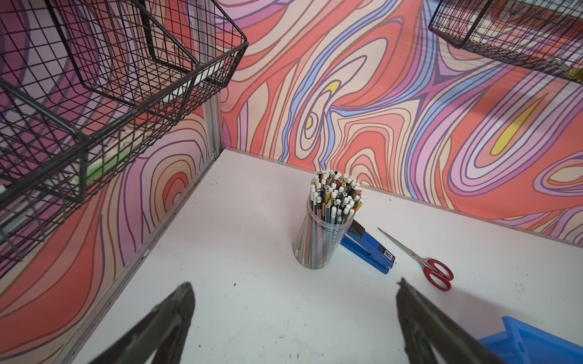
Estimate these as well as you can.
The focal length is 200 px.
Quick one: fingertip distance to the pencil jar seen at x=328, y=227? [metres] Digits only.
0.235
